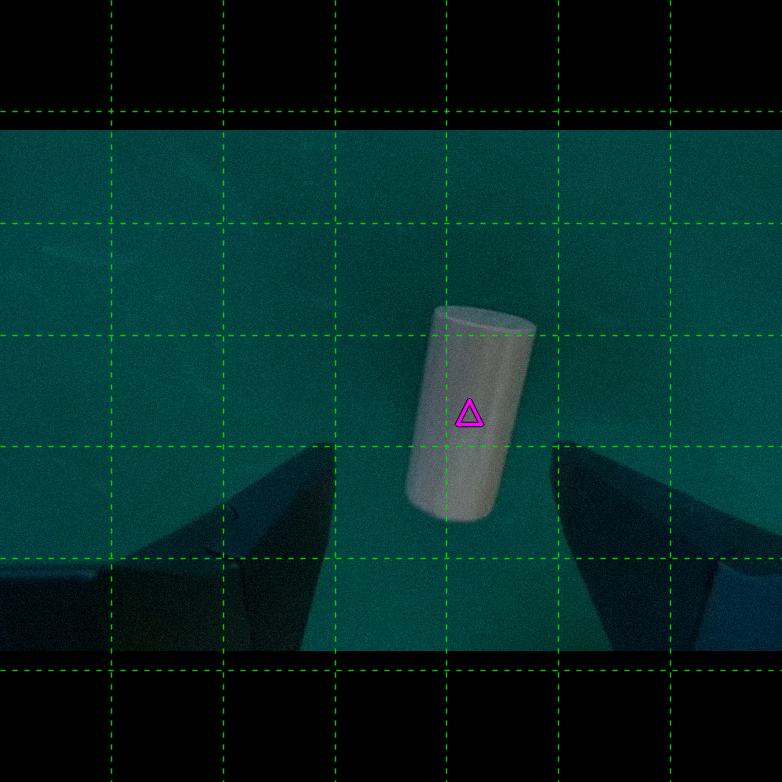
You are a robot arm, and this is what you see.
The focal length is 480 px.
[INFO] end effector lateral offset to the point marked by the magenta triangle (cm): 0.6 to the right
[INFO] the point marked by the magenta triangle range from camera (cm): 13.3
